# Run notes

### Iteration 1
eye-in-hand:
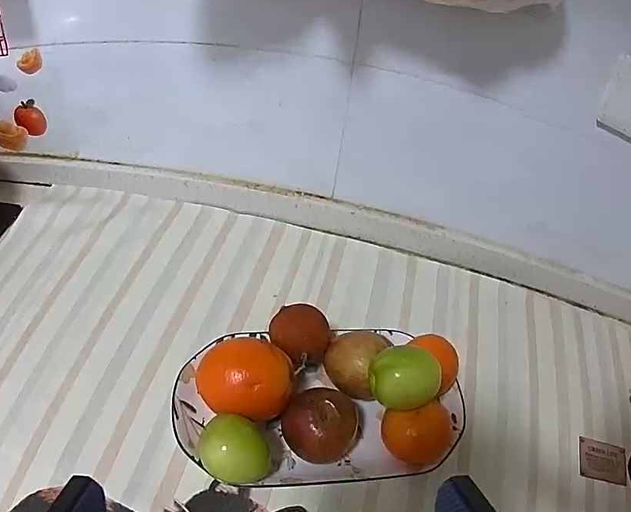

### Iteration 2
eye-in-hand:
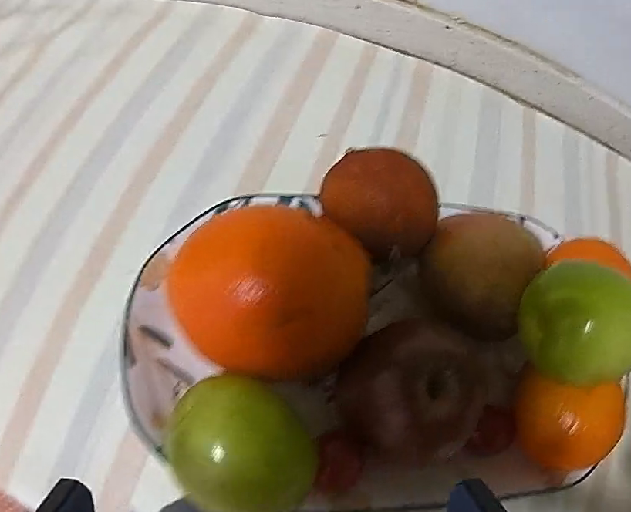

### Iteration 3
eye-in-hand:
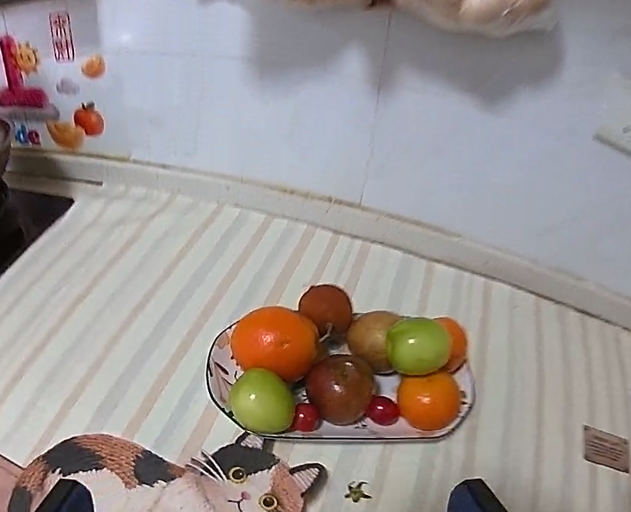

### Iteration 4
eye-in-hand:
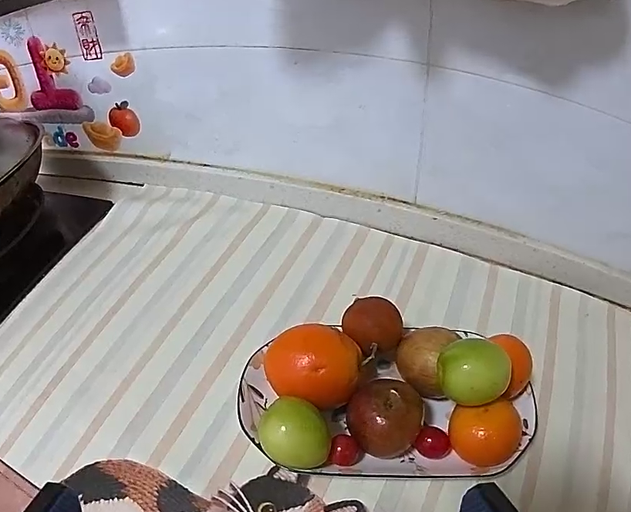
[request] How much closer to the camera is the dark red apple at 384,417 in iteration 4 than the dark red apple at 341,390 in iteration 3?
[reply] 5.8 cm
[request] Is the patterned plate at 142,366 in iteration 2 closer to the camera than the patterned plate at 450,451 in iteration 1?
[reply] yes
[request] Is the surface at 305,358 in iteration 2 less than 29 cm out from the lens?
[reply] yes
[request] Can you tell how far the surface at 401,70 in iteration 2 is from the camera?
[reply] 35.7 cm
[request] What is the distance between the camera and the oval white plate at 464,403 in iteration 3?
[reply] 45.1 cm
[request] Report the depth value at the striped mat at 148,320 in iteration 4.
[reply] 50.8 cm
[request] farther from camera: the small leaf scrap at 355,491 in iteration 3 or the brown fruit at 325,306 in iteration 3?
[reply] the brown fruit
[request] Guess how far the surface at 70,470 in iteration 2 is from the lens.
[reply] 19.1 cm
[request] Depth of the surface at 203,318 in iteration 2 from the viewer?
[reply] 16.8 cm
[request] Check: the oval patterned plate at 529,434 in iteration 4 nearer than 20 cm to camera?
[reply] no
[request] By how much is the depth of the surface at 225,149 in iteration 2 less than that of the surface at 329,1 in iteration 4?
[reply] 16.6 cm
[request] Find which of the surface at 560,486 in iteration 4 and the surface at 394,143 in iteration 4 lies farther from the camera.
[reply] the surface at 394,143 in iteration 4
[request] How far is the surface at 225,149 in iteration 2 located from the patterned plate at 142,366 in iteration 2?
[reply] 15.2 cm
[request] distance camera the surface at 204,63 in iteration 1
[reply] 49.5 cm
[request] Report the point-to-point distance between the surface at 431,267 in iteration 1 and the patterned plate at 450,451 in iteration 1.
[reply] 26.4 cm
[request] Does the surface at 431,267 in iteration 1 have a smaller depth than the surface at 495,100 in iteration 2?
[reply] no
